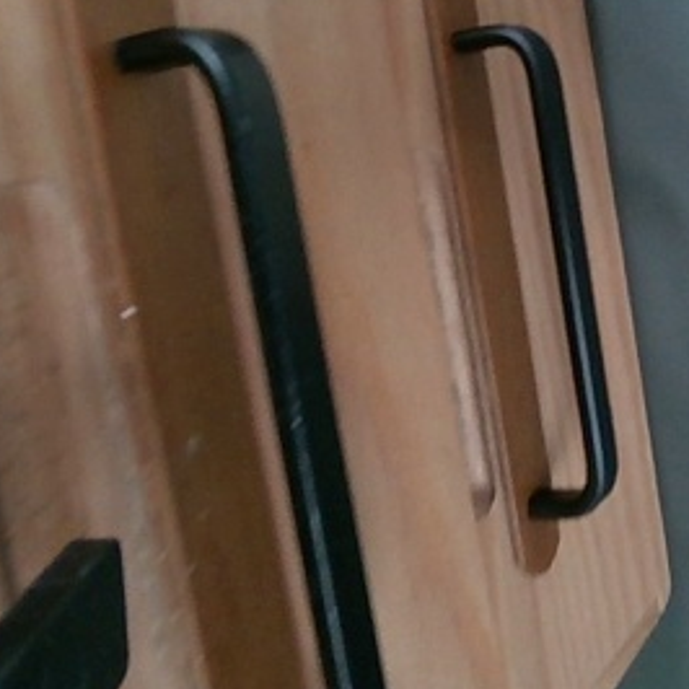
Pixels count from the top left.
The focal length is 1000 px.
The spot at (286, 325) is 27.7 cm above the work surface.
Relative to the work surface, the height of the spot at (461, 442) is 16.4 cm.
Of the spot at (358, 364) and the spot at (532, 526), the spot at (532, 526) is lower.
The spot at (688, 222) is 0.0 cm above the work surface.
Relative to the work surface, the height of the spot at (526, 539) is 13.9 cm.
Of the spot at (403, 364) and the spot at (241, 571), the spot at (241, 571) is higher.
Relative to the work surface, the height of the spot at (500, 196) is 11.5 cm.
